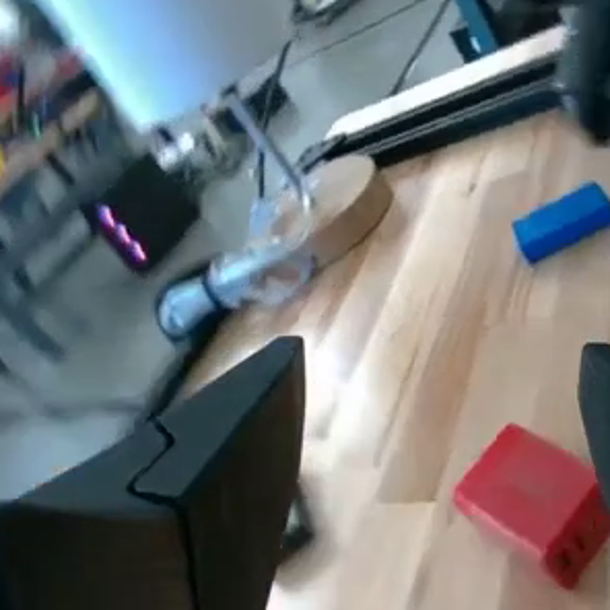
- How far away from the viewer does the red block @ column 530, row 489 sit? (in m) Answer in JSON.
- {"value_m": 0.276}
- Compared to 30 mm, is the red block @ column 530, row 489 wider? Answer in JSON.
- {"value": true}
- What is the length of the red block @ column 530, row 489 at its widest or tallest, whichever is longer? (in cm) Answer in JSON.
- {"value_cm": 6.0}
